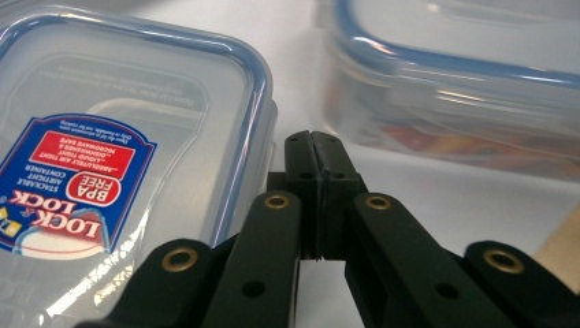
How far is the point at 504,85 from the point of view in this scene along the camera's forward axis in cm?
8.4

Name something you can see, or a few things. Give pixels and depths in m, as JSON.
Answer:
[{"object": "small box", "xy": [123, 157], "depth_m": 0.120}]

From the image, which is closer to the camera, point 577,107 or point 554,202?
point 577,107

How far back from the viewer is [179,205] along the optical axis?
116 millimetres

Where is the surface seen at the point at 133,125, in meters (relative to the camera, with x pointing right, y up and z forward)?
(-0.068, 0.017, 0.129)

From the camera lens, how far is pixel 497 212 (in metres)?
0.136

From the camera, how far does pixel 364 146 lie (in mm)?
143

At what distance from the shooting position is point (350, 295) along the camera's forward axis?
11.6cm

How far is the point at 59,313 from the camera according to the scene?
3.69 inches

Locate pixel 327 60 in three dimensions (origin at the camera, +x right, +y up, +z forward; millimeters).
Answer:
(21, 56, 162)

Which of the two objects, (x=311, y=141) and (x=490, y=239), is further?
(x=490, y=239)

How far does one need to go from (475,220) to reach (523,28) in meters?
0.137

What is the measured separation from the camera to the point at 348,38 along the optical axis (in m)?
0.084

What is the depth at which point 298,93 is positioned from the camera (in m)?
0.152

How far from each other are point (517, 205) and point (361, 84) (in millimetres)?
103

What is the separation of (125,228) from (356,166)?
0.099m

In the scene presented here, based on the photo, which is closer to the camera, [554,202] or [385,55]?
[385,55]

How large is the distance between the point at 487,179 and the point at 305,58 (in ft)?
0.363
